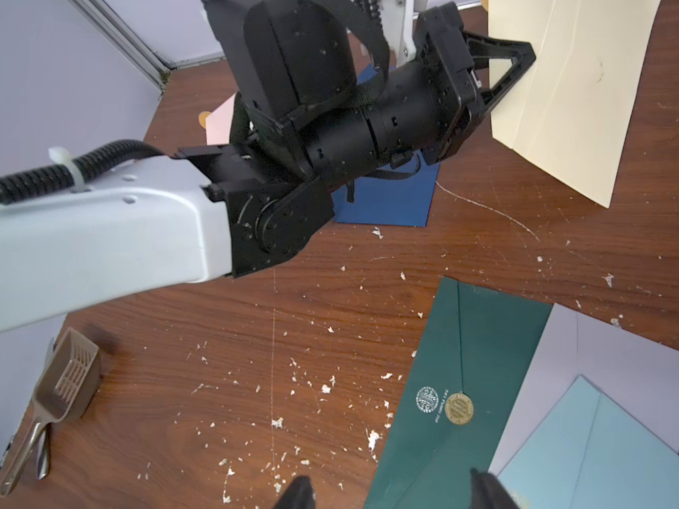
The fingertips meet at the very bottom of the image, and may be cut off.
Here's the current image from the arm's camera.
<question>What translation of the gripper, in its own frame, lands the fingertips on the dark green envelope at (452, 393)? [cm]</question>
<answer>6.8 right, 13.3 down, 19.0 forward</answer>
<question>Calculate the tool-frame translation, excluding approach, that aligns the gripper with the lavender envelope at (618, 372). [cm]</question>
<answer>19.9 right, 9.3 down</answer>
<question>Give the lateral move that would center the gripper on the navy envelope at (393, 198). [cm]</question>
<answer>1.6 right</answer>
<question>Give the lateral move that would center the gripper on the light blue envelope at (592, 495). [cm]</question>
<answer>16.0 right</answer>
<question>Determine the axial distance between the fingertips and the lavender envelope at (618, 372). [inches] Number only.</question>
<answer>6.7</answer>
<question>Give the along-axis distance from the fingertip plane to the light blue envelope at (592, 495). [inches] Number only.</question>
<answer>4.2</answer>
